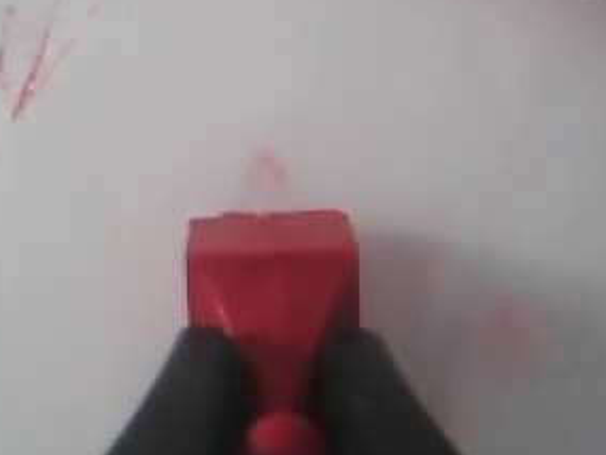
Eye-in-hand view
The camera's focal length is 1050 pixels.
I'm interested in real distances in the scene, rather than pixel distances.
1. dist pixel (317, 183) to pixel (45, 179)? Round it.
They're about 4 centimetres apart.
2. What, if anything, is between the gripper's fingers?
A red, box-shaped object is between the dark gripper fingers.
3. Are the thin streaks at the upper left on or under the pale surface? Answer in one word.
On
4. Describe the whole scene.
The view is a blurry close-up of a pale, whitish surface with reddish smudges and a few thin red streaks at the upper left. A red, boxy object is near the lower middle, with two dark gripper fingers reaching toward it from the bottom edge. A soft shadow falls to the right of the object.
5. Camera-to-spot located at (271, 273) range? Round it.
Depth: 12 centimetres.
